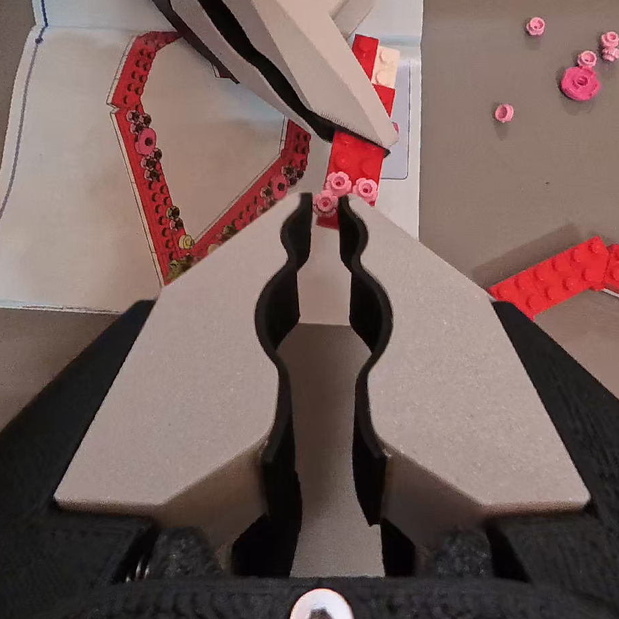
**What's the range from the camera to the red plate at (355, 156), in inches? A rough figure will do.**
6 in

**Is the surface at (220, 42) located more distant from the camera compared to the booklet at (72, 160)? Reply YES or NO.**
NO

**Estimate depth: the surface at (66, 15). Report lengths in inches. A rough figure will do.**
9 in

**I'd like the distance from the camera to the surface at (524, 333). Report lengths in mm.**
89 mm

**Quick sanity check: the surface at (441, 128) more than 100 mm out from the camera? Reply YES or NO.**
YES

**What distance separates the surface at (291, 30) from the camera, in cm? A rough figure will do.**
14 cm

